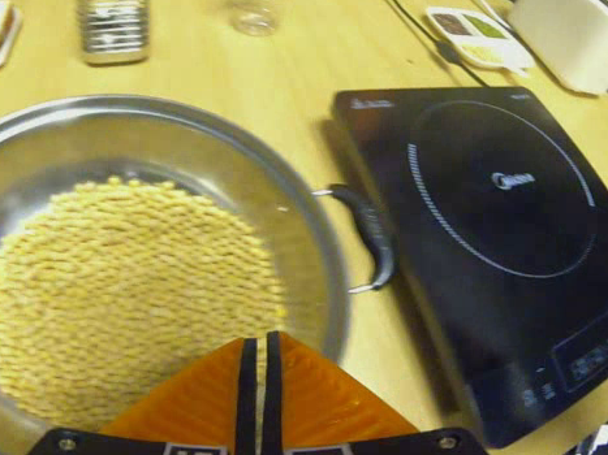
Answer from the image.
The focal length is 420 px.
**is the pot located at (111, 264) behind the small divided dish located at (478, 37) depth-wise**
No

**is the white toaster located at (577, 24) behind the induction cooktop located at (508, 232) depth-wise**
Yes

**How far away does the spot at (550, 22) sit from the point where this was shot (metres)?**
0.463 m.

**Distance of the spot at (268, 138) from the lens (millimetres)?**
Roughly 346 mm.

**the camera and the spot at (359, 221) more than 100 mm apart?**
Yes

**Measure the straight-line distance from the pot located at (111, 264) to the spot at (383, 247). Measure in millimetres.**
About 189 mm, straight-line.

